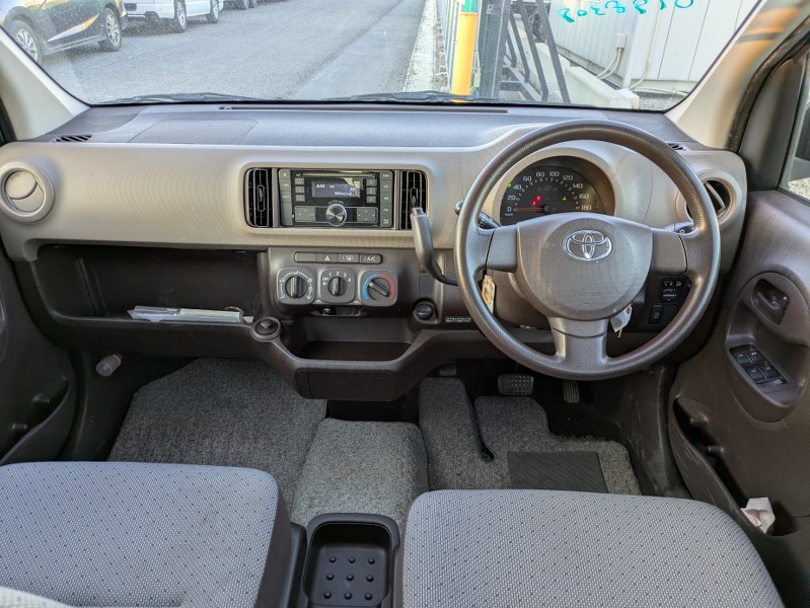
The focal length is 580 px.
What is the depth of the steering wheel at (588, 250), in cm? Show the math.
Opposite edges: (455, 250), (721, 250)
True size ≈ 38.7 cm
Size in the image = 721 − 455 = 266 px
Distance from the camera = focal length × true size / size in the image = 580 × 38.7 / 266 = 84.4 cm
